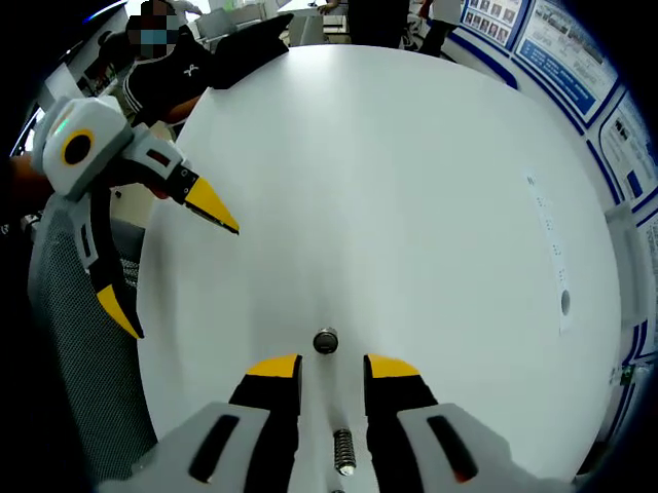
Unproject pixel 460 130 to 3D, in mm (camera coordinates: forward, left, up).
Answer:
(265, -204, 199)

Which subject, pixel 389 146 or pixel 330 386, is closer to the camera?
pixel 330 386

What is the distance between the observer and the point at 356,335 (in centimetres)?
17.9

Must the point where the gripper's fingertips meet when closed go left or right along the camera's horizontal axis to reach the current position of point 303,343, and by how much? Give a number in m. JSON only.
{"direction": "left", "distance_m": 0.029}

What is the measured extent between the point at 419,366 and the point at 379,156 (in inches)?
9.10

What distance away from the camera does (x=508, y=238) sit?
21.0cm

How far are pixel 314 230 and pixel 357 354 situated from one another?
122 mm

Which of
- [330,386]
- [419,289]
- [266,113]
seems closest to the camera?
[330,386]

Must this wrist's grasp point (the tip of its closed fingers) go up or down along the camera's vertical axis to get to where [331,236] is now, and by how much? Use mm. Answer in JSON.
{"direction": "up", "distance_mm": 79}

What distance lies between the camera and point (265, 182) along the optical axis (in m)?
0.22

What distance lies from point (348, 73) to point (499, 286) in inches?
16.85

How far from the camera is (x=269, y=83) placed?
0.973ft

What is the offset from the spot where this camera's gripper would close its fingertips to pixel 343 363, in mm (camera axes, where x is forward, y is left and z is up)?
(47, -5, -32)

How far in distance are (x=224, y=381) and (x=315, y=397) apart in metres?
0.09

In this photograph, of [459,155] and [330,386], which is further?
[459,155]

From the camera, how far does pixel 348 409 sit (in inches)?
6.23

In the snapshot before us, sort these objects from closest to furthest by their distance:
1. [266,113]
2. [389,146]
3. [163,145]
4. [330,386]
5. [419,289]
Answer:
[163,145], [330,386], [419,289], [389,146], [266,113]

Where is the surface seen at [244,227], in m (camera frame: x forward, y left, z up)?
(0.208, 0.091, 0.028)

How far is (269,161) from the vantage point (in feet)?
0.77

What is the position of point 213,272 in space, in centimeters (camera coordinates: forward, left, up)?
(19.3, 11.9, -1.8)

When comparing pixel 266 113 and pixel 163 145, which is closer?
pixel 163 145

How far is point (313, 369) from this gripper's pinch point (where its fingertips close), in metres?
0.06

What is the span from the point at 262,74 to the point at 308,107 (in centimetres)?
19.1

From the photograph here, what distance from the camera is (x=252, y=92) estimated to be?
11.32 inches

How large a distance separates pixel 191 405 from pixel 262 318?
135 millimetres

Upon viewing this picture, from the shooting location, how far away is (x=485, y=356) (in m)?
0.17

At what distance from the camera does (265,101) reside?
276 mm
